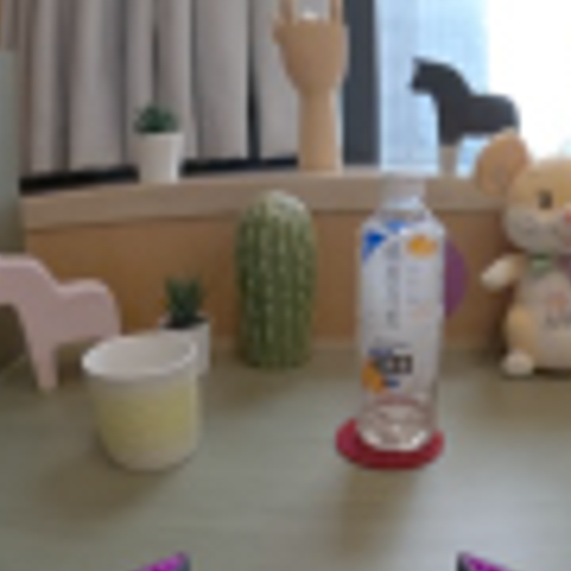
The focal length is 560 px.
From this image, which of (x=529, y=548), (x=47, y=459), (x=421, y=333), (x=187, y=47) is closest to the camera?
(x=529, y=548)

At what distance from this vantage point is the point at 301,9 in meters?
0.896

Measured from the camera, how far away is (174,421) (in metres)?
0.408

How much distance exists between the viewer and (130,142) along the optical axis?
0.897 meters

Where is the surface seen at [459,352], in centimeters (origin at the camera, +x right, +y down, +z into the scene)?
(20.5, 7.6, 62.8)

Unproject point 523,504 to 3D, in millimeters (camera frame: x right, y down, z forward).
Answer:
(166, 150, 341)

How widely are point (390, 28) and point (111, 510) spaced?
1123mm

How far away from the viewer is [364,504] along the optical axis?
0.360 m

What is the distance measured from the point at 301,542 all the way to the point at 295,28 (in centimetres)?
61.0

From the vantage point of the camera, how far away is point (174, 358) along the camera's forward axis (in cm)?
46.6

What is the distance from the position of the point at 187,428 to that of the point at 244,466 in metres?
0.054

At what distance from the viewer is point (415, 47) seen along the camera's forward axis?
114.1 cm

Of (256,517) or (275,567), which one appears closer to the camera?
(275,567)

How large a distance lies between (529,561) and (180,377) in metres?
0.275

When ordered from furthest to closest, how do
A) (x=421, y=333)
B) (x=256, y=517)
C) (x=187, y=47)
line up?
(x=187, y=47), (x=421, y=333), (x=256, y=517)

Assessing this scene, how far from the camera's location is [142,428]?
15.70 inches

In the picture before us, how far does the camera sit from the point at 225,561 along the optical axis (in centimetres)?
30.8

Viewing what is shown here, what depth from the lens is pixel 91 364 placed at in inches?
16.78

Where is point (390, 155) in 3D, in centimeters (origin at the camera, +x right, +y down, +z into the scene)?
(23.1, -29.6, 121.2)

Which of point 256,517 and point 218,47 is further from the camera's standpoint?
point 218,47

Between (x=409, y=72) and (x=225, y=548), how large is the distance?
1103 mm

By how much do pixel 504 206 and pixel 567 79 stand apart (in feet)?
2.669

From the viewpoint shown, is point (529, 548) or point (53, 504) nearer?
point (529, 548)
